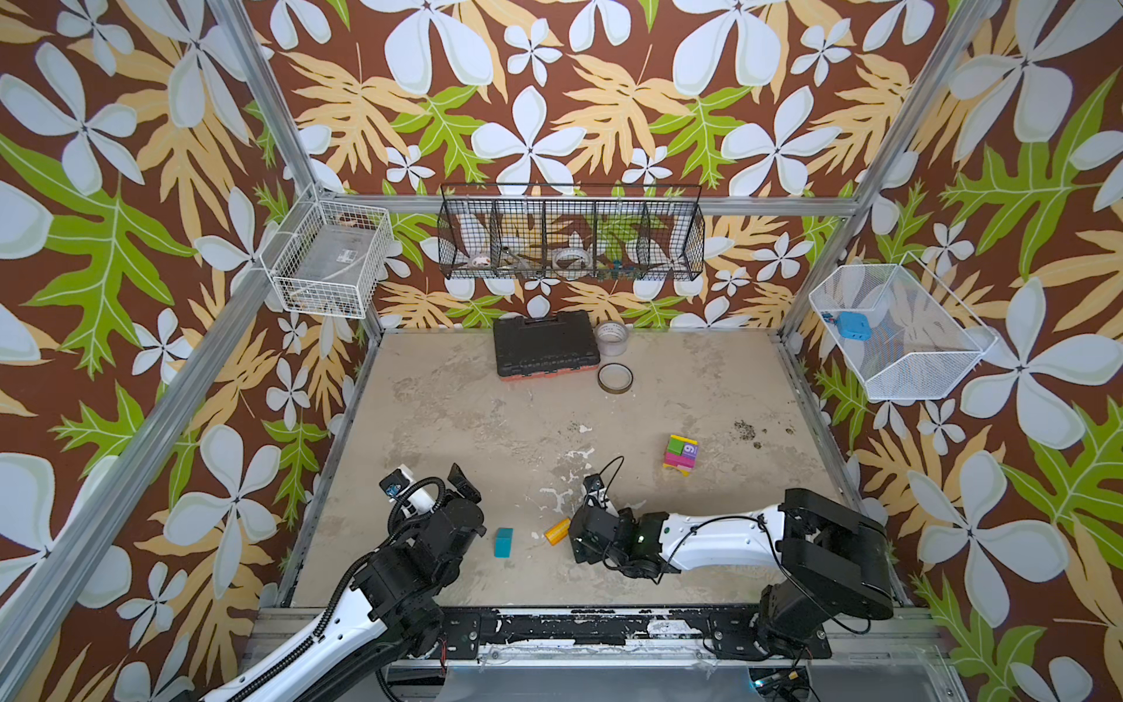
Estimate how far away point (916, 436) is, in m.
0.80
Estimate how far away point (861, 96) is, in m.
0.80
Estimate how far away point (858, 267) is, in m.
0.96
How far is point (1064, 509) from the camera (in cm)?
56.0
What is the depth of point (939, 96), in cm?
76.7
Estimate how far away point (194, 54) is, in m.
0.65
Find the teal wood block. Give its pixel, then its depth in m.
(504, 540), 0.862 m
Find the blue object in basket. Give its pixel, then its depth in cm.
(855, 326), 87.1 cm
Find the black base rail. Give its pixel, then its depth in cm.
(731, 633), 75.7 cm
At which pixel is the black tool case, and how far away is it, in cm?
(523, 346), 113.9 cm
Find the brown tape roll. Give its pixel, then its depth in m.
(613, 378), 1.118 m
